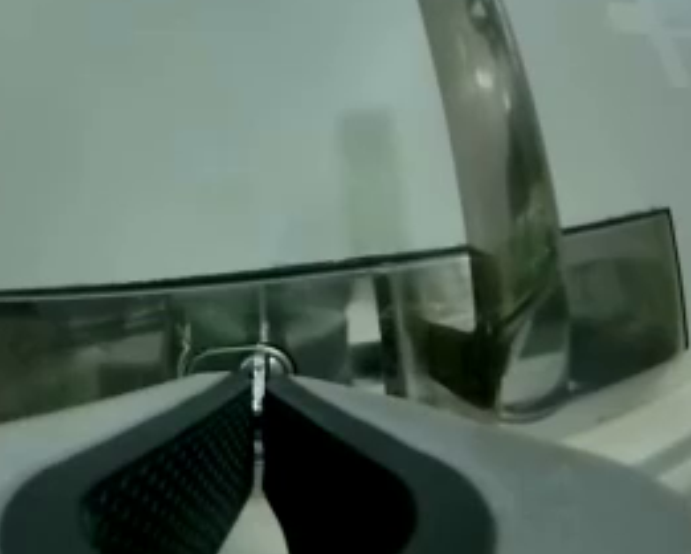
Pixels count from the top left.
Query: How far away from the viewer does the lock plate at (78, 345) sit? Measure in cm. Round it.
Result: 13
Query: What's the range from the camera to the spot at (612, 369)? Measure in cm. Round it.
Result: 17
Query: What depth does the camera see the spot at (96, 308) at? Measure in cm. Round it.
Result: 13
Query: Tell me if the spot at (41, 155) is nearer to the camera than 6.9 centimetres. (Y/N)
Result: N
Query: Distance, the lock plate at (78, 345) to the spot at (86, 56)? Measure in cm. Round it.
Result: 12
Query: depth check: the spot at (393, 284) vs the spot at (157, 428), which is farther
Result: spot at (393, 284)
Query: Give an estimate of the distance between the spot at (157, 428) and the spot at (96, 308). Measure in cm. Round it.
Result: 8
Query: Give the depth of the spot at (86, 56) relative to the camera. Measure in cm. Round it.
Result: 13
